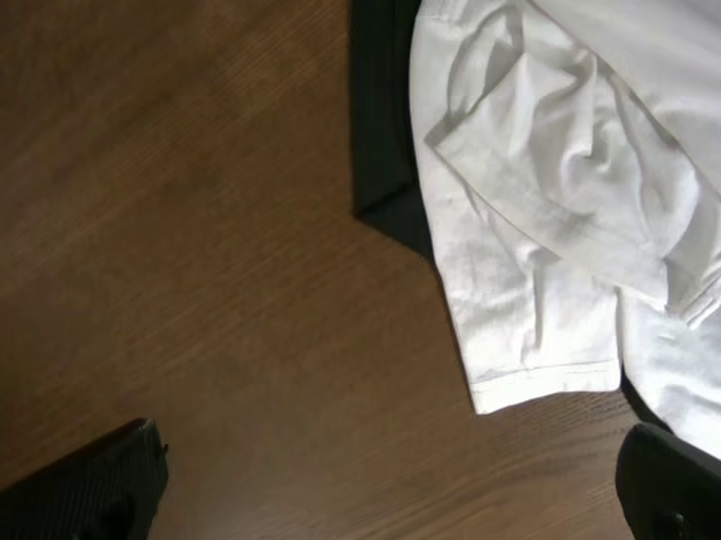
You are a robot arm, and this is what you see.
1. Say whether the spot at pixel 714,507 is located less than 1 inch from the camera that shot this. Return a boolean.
false
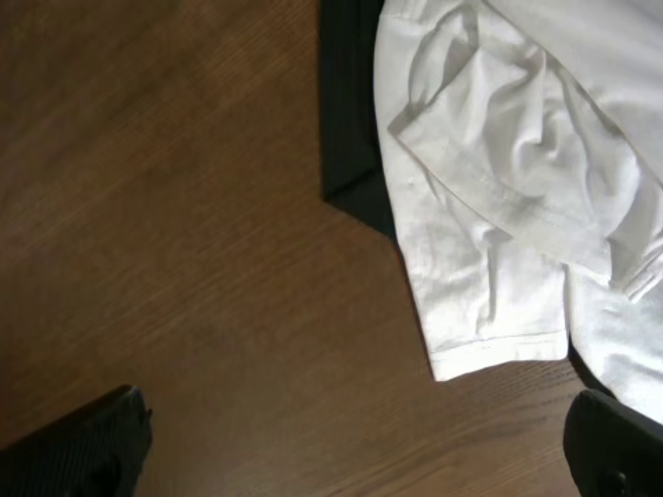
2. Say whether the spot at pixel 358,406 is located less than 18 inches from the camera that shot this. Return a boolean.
true
